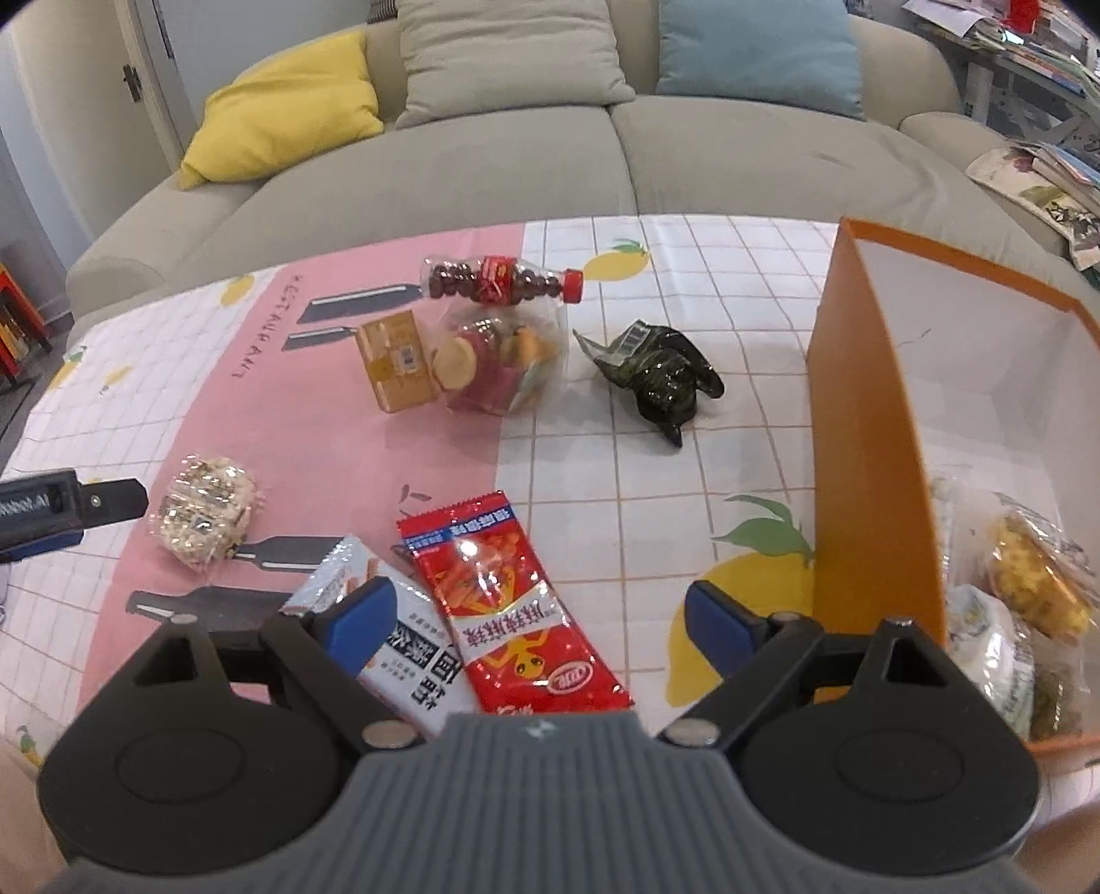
Width of the yellow box seen at (397, 358) please. In centimeters, please. Digits only. 4.1
When you look at this photo, can you tell me which of the two, the red snack packet seen at (512, 606) or the dark green packet seen at (663, 375), is positioned farther away from the camera that took it? dark green packet
depth from camera for the orange box seen at (870, 440)
In centimeters, please. Digits only. 19.2
What's the camera's distance to the beige sofa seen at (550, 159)? In centimeters, please. Digits only. 61.8
Looking at this photo, what's the depth of the yellow box seen at (397, 358)? In centimeters, please. Digits only. 32.2
